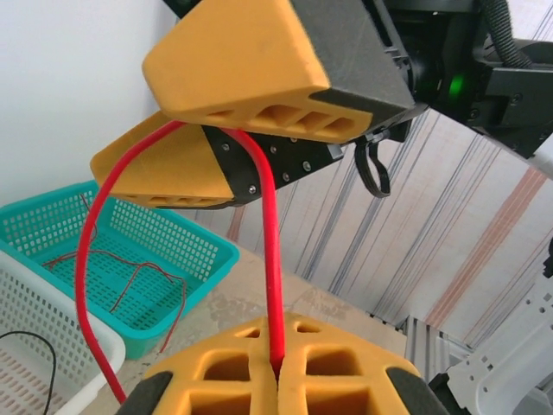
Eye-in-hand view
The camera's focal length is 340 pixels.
what depth is the green basket located at (x=207, y=259) at
Reply in plain English.
The green basket located at (x=207, y=259) lies at roughly 25.5 inches from the camera.
what depth is point (x=523, y=373) at
Reply in plain English.
Point (x=523, y=373) lies at roughly 14.2 inches from the camera.
what depth is point (x=365, y=251) at
Reply in plain English.
Point (x=365, y=251) lies at roughly 30.2 inches from the camera.
what depth is point (x=162, y=367) at
Reply in plain English.
Point (x=162, y=367) lies at roughly 2.6 inches from the camera.
